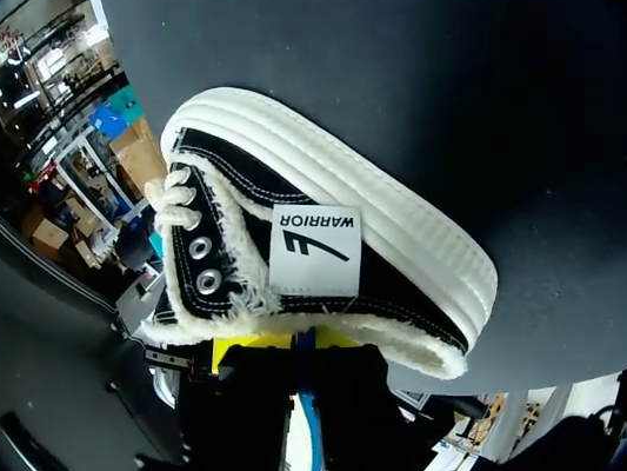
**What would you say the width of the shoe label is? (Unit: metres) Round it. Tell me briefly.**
The physical width of the shoe label comes out to 0.03 m.

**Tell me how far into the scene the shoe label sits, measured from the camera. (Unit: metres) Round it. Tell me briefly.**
Along the camera's viewing axis, the shoe label is 0.09 m out.

